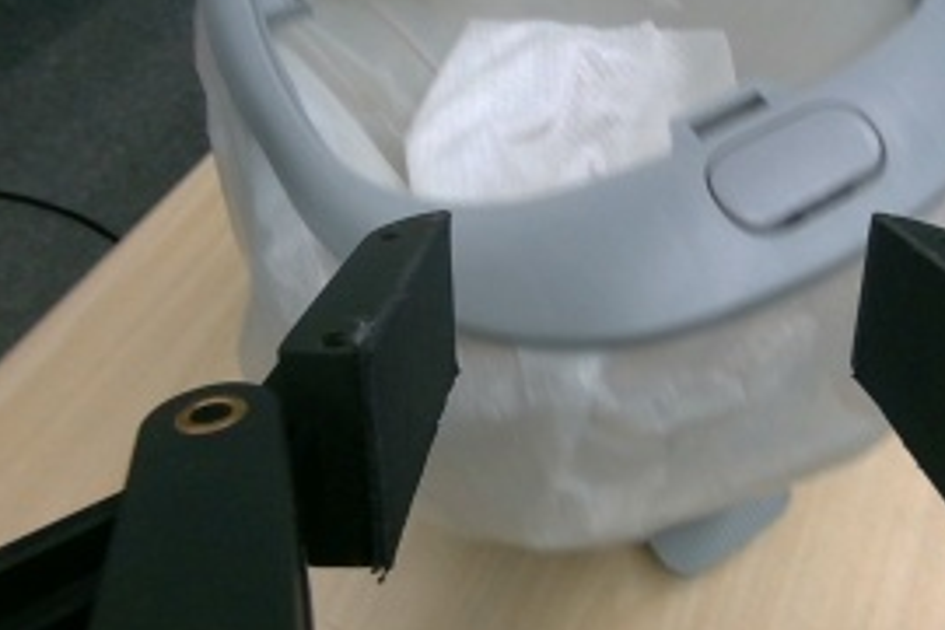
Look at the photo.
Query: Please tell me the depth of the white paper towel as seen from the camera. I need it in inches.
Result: about 10 inches
